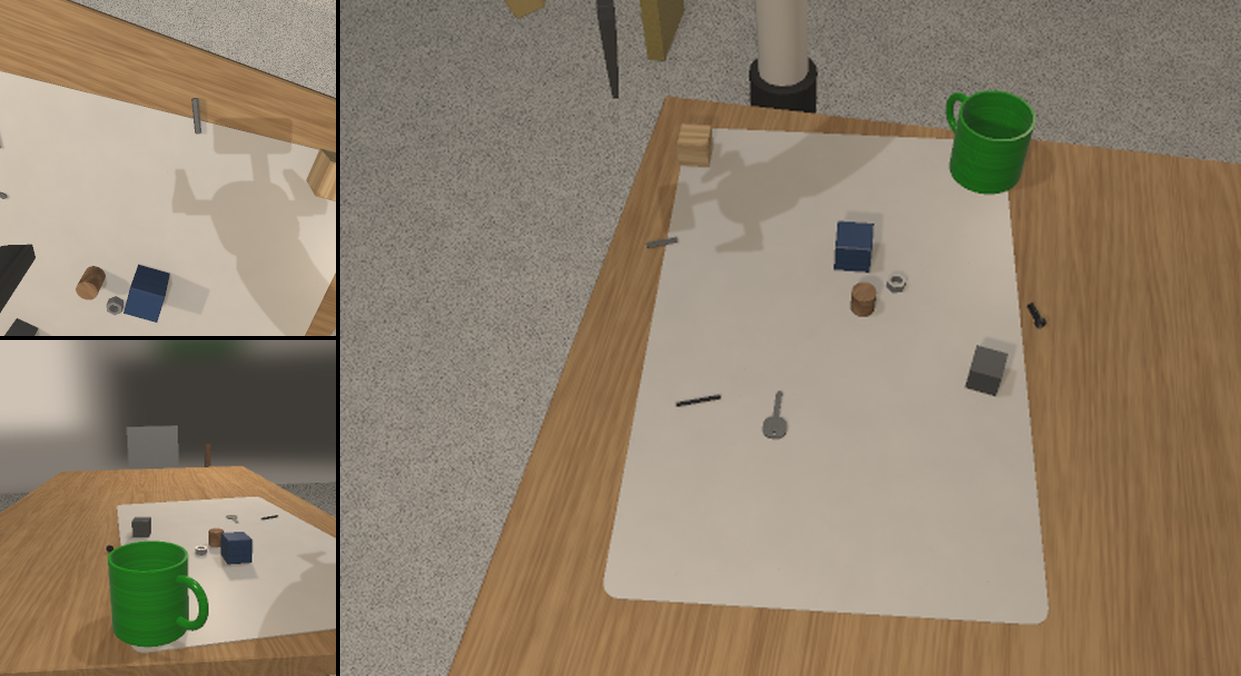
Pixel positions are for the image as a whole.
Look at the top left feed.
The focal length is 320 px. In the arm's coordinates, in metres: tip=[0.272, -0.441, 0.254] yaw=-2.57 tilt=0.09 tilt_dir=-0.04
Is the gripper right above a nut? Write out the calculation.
Nut: pixel (117, 307)
Spot straight below the gripper: (213, 94)
Error right in the image ≈ -0.122 m
Error up in the image ≈ -0.277 m
Image right, in the arm's axes = (cos(yaw), sin(yaw)) = (cos(-2.57), sin(-2.57)) = (-0.841, -0.541)
Image up, in the arm's axes = (-sin(yaw), cos(yaw)) = (0.541, -0.841)
Move = error right · image right + error up · image up = -0.122 · (-0.841, -0.541) + (-0.277) · (0.541, -0.841) = (-0.047, 0.299) m
Goal = tip + move = (0.272, -0.441) + (-0.047, 0.299) = (0.225, -0.142) m
Length of the move = √((-0.047)² + 0.299²) = 0.303 m
Lined up (within 0.02 m)? 0.303 ≥ 0.02, so no
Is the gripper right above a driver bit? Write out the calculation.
Driver bit: pixel (196, 115)
Spot straight below the gripper: (213, 94)
Error right in the image ≈ -0.017 m
Error up in the image ≈ -0.019 m
Image right, in the arm's axes = (cos(yaw), sin(yaw)) = (cos(-2.57), sin(-2.57)) = (-0.841, -0.541)
Image up, in the arm's axes = (-sin(yaw), cos(yaw)) = (0.541, -0.841)
Move = error right · image right + error up · image up = -0.017 · (-0.841, -0.541) + (-0.019) · (0.541, -0.841) = (0.004, 0.025) m
Goal = tip + move = (0.272, -0.441) + (0.004, 0.025) = (0.276, -0.416) m
Length of the move = √(0.004² + 0.025²) = 0.025 m
Lined up (within 0.02 m)? 0.025 ≥ 0.02, so no
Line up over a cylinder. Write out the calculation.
Cylinder: pixel (90, 283)
Spot straight below the gripper: (213, 94)
Error right in the image ≈ -0.141 m
Error up in the image ≈ -0.215 m
Image right, in the arm's axes = (cos(yaw), sin(yaw)) = (cos(-2.57), sin(-2.57)) = (-0.841, -0.541)
Image up, in the arm's axes = (-sin(yaw), cos(yaw)) = (0.541, -0.841)
Move = error right · image right + error up · image up = -0.141 · (-0.841, -0.541) + (-0.215) · (0.541, -0.841) = (0.002, 0.257) m
Goal = tip + move = (0.272, -0.441) + (0.002, 0.257) = (0.274, -0.184) m
Length of the move = √(0.002² + 0.257²) = 0.257 m
Lined up before moving (within 0.02 m)? 0.257 ≥ 0.02, so no
